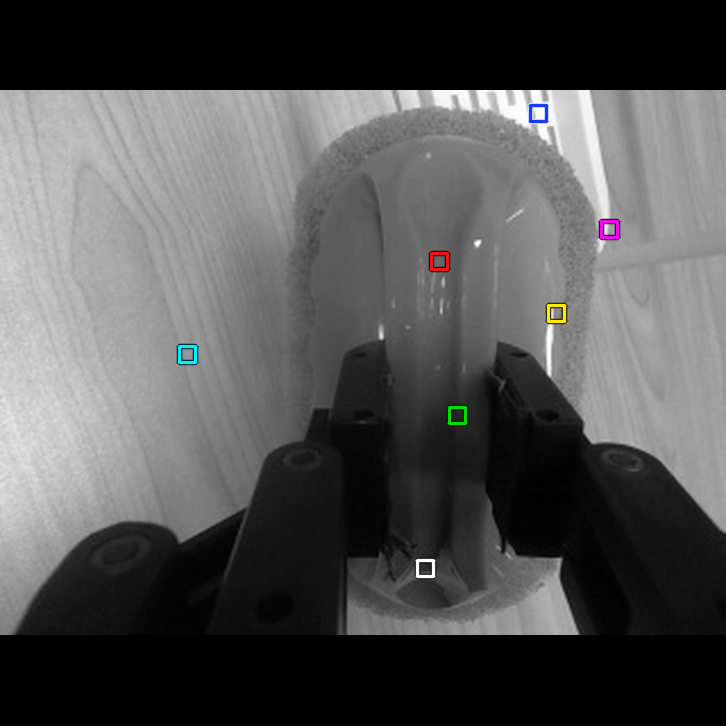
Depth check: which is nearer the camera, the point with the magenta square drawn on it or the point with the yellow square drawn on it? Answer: point with the yellow square drawn on it
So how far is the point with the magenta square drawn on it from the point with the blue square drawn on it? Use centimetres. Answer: 6.4
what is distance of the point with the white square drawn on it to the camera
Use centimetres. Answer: 9.3
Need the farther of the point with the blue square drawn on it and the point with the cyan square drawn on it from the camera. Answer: point with the blue square drawn on it
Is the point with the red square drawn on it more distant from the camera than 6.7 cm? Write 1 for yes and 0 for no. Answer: 1
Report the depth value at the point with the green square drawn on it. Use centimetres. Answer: 9.1
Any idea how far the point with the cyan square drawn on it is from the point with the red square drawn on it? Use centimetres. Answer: 10.3
